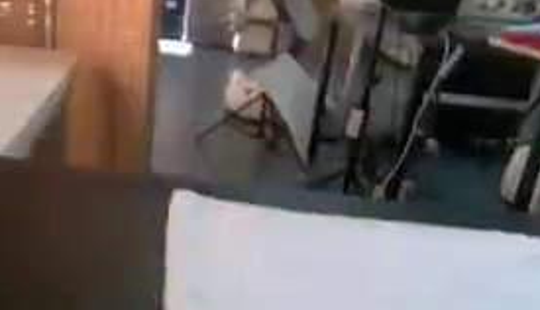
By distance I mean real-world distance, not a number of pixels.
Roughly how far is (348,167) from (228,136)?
1.292 m

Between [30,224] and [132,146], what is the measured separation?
59.4cm

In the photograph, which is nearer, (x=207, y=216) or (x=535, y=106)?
(x=207, y=216)

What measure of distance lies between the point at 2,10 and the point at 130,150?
410mm

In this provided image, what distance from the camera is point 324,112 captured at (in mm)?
3626

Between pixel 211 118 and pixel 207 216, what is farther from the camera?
pixel 211 118

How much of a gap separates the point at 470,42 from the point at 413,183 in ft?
4.144

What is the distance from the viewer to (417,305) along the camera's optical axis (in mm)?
431

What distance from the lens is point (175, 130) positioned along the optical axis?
373.1cm

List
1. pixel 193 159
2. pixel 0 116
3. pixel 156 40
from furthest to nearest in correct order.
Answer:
1. pixel 193 159
2. pixel 156 40
3. pixel 0 116

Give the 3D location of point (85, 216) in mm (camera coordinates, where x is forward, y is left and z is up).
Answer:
(472, 139, -46)

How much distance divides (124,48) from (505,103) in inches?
138.28

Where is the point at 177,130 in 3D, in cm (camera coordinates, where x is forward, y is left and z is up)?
(373.6, 53.7, 14.1)

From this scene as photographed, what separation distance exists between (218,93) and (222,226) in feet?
14.003

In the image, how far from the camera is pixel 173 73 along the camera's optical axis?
520.5 cm

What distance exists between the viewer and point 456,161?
393.6 centimetres

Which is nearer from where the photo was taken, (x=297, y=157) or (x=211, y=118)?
(x=297, y=157)

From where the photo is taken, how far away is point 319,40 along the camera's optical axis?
3.980 meters

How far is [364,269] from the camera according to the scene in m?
0.465

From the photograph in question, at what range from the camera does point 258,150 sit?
355.1 cm

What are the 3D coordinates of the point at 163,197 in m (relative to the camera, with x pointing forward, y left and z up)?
(0.526, 0.087, -0.034)

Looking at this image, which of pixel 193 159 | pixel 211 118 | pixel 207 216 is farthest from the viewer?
pixel 211 118

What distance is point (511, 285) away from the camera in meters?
0.480
